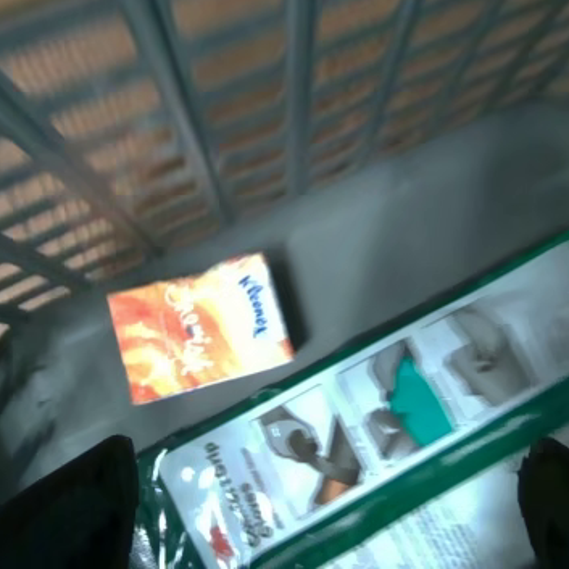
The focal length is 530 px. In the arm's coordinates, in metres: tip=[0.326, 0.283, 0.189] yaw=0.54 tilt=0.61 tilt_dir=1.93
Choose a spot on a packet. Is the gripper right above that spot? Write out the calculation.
Packet: at (366, 450)
Going straight down, the gripper lands at: (280, 397)
Error right in the picture ≈ 0.043 m
Error up in the picture ≈ -0.026 m
Picture right, in the arm's axes = (cos(yaw), sin(yaw)) = (cos(0.54), sin(0.54)) = (0.858, 0.514)
Picture up, in the arm's axes = (-sin(yaw), cos(yaw)) = (-0.514, 0.858)
Move = error right × picture right + error up × picture up = 0.043 × (0.858, 0.514) + (-0.026) × (-0.514, 0.858) = (0.050, 0.000) m
Goal = tip + move = (0.326, 0.283) + (0.050, 0.000) = (0.376, 0.283) m
Length of the move = √(0.050² + 0.000²) = 0.050 m
Lined up (within 0.02 m)? 0.050 ≥ 0.02, so no
